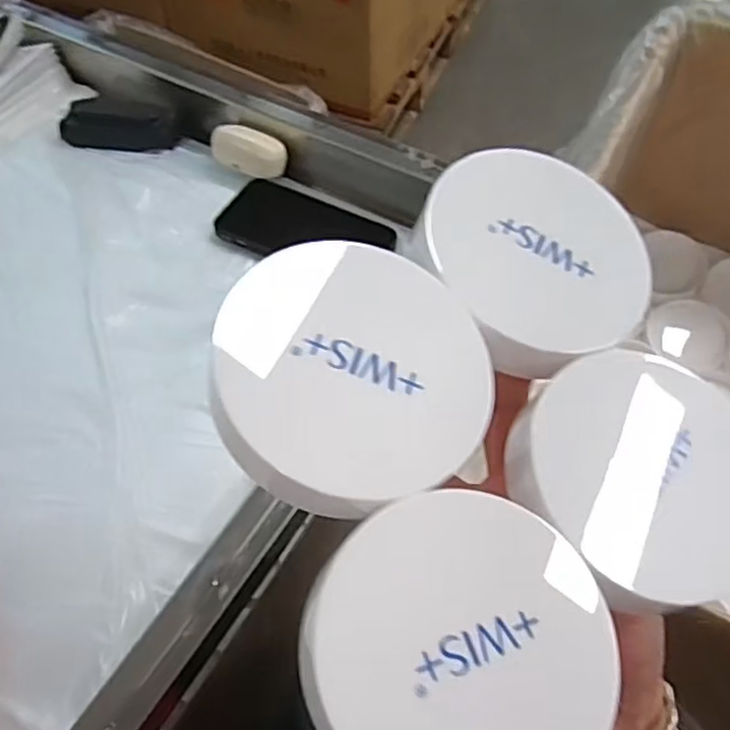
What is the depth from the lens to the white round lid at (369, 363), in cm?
19.3
